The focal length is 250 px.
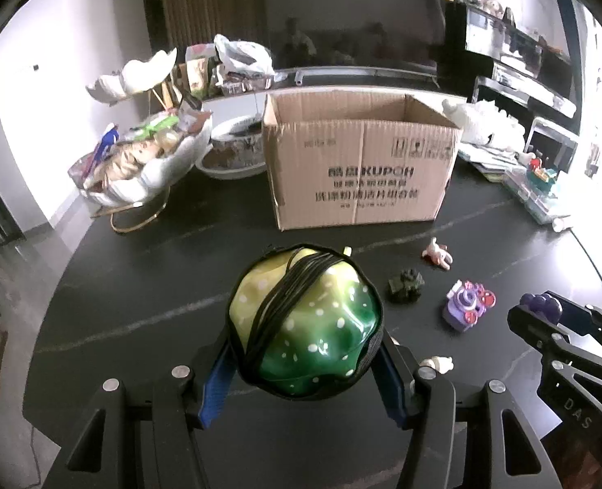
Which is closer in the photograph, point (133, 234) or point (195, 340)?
point (195, 340)

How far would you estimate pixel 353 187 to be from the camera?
0.291 m

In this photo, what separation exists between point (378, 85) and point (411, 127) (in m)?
1.279

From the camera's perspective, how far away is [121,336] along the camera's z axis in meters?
0.242

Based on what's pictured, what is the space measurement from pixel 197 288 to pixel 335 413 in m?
0.210

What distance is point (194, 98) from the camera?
418mm

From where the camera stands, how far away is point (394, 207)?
1.039 feet

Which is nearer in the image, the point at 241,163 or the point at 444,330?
the point at 444,330

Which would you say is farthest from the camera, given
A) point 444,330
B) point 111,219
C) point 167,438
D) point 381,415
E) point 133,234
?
point 111,219

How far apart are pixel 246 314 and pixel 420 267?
10.41 inches

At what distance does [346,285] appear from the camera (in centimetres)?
8.0

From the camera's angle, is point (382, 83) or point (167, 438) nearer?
point (167, 438)

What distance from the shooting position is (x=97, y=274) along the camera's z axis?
1.036 feet

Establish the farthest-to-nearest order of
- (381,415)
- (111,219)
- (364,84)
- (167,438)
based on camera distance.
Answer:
(364,84), (111,219), (381,415), (167,438)

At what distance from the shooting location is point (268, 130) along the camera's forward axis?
0.232 m

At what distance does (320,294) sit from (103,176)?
1.436ft

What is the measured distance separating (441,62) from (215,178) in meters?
1.782

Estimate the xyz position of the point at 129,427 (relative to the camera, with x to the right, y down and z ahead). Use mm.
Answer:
(-52, 54, 47)

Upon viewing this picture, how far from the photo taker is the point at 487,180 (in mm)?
422

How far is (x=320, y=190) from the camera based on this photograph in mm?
293

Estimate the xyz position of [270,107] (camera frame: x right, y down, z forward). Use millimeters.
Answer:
(-43, -194, 316)

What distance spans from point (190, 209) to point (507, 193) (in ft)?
2.045

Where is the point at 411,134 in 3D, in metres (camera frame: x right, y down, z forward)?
(0.119, -0.120, 0.237)
